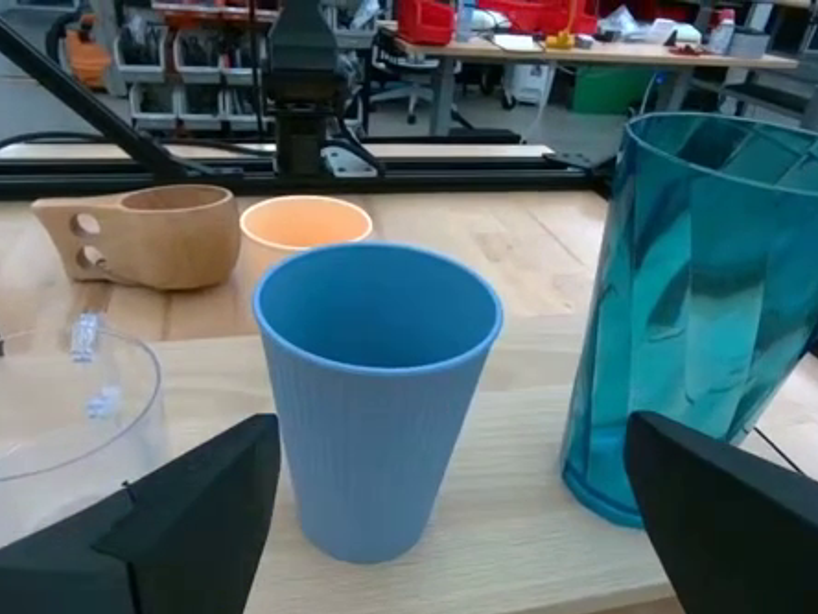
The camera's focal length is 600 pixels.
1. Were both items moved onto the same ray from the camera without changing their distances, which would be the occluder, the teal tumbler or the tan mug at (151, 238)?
the teal tumbler
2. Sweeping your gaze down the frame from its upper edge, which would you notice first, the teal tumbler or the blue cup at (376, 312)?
the teal tumbler
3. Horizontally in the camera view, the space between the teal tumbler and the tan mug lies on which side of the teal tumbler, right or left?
left
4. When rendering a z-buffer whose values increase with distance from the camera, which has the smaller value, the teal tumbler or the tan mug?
the teal tumbler
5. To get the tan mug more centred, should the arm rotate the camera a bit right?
no
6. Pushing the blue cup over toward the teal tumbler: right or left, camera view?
right
